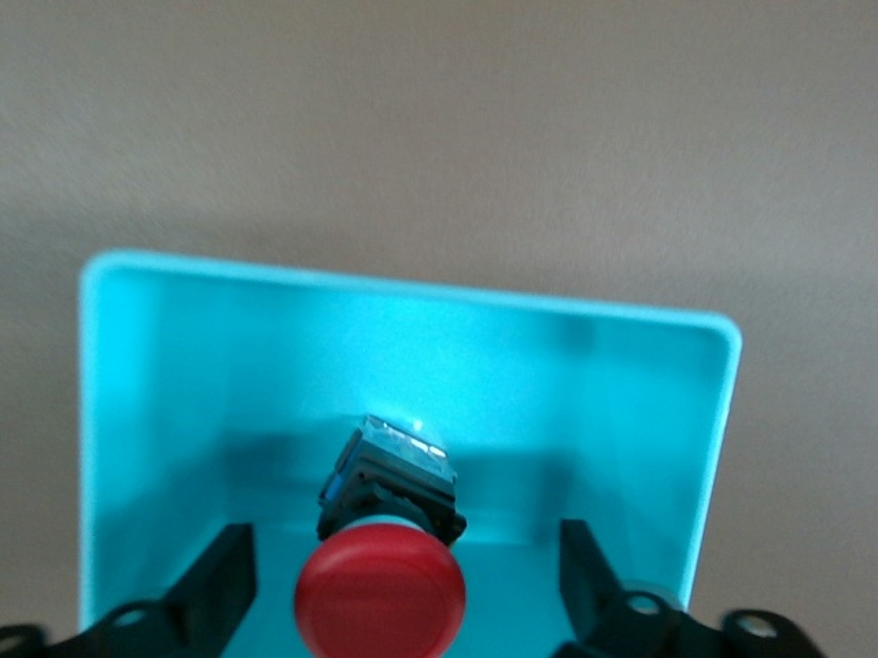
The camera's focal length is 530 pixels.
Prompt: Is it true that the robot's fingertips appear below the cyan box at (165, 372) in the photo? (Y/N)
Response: Y.

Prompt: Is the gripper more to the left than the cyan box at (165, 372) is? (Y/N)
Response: N.

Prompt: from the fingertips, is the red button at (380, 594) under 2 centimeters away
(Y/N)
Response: N.

